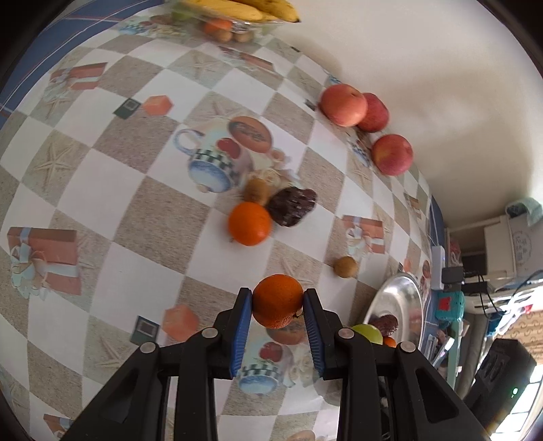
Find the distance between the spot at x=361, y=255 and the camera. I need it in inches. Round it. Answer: It's 10 in away.
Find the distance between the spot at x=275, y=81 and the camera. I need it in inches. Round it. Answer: It's 9 in away.
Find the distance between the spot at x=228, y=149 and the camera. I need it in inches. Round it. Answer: It's 7 in away.
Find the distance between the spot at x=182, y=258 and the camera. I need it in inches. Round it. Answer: It's 6 in away.
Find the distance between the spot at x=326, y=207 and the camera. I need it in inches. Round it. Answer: It's 9 in away.
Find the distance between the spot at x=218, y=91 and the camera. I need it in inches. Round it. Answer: It's 7 in away.
